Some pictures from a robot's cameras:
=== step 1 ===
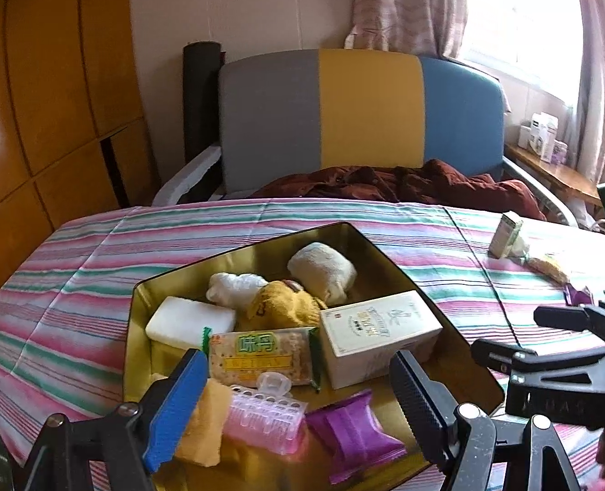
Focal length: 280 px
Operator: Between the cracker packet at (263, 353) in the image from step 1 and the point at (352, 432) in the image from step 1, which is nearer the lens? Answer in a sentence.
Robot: I'd say the point at (352, 432) in the image from step 1.
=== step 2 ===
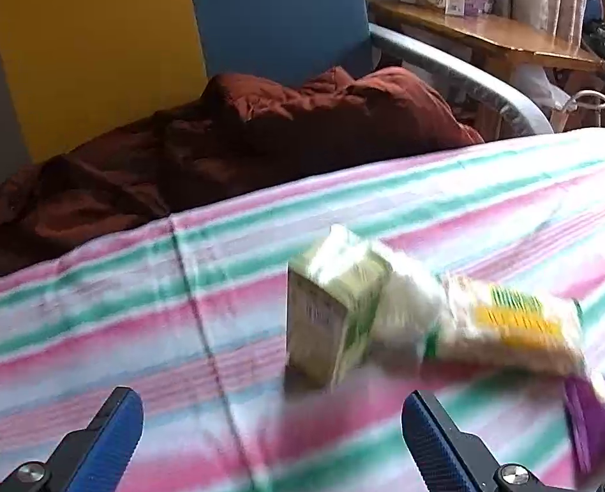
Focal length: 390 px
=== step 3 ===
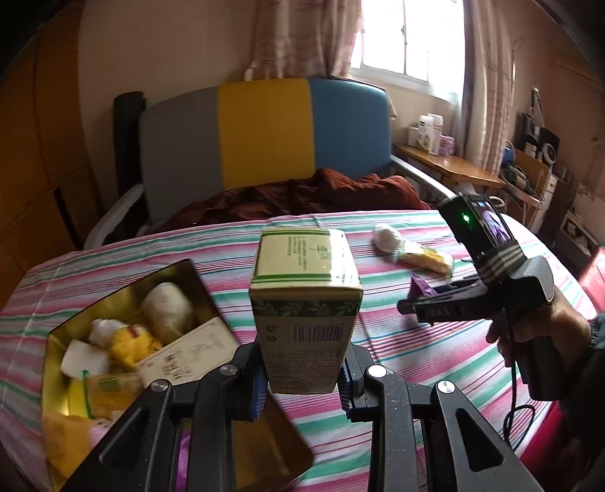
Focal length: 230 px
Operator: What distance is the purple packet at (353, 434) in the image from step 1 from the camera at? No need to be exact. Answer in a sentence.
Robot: The camera is 15 cm from the purple packet at (353, 434) in the image from step 1.
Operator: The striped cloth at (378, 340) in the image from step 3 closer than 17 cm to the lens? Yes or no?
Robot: No.
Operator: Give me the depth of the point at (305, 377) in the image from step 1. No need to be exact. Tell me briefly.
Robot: 22 cm from the camera.
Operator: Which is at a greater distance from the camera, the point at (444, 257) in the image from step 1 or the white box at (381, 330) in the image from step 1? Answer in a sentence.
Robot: I think the point at (444, 257) in the image from step 1.
